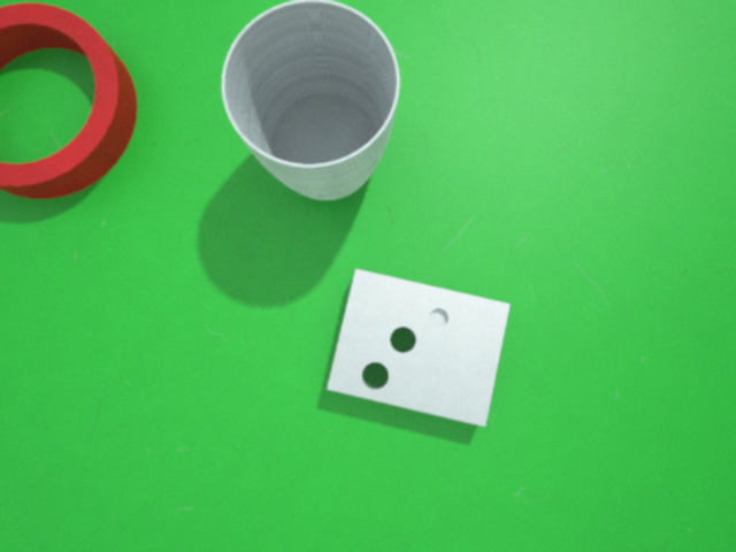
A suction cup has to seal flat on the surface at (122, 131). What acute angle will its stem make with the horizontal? ~0°
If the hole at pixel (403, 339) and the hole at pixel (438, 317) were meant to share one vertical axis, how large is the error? ~0.02 m
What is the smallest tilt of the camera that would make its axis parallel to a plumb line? ~8°
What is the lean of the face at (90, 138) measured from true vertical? ~90°
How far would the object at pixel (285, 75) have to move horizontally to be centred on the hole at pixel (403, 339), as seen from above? ~0.11 m
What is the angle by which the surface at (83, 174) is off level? ~90°
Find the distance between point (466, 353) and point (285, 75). ~0.16 m
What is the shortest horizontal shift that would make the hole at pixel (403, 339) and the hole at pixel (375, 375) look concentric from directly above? ~0.02 m
